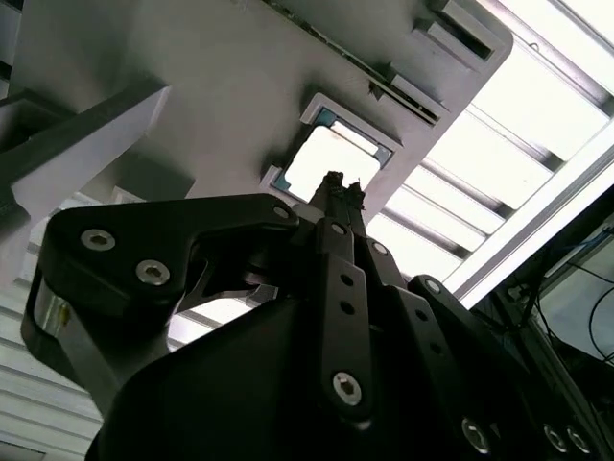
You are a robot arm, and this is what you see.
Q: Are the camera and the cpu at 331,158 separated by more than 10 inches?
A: No
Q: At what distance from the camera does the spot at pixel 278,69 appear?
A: Close to 7.8 inches.
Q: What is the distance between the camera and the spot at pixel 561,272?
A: Roughly 45.2 inches from the viewpoint.
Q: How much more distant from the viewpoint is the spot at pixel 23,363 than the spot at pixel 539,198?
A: 4.1 inches farther.
